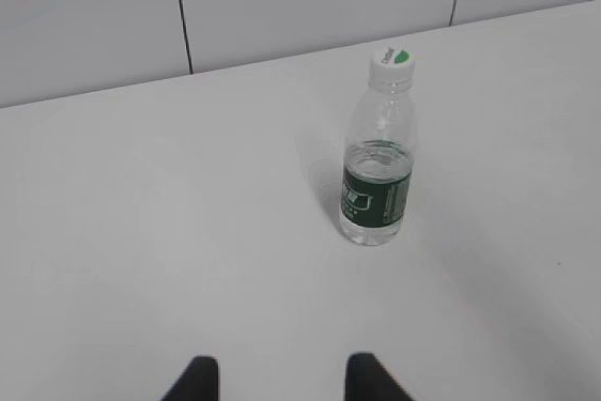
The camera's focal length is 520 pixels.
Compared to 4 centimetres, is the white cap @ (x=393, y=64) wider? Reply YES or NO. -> NO
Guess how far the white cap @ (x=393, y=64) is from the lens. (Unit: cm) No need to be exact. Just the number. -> 36
